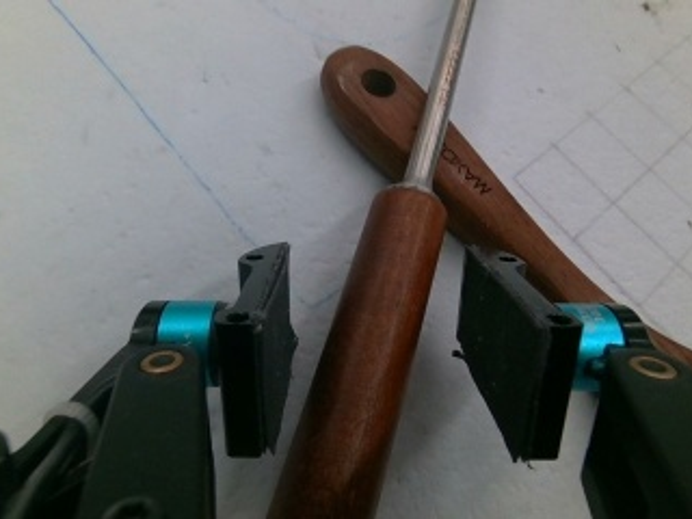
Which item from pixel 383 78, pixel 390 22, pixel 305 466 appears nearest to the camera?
pixel 305 466

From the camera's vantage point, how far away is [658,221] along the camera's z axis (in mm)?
139

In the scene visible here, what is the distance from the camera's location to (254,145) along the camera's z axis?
5.05 inches

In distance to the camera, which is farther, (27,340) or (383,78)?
(383,78)

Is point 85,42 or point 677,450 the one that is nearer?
point 677,450

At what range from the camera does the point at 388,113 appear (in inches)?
4.80

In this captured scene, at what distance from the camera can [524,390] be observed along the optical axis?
73 mm

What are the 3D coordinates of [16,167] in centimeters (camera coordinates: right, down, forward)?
(-8.4, -2.3, 11.6)

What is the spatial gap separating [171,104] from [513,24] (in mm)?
116

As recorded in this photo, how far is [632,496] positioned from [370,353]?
1.73 inches

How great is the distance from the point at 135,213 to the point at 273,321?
62 millimetres

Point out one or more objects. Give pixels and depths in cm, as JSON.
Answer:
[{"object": "spatula handle", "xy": [364, 347], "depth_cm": 8.6}, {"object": "spoon handle", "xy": [457, 171], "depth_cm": 11.8}]

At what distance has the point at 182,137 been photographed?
0.413 feet

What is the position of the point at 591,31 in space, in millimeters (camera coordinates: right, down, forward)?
(85, -79, 165)

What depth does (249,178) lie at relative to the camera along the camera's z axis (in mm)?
124

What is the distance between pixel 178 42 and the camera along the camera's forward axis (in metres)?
0.137

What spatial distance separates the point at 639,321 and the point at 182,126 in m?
0.115

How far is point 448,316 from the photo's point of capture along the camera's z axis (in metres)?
0.118
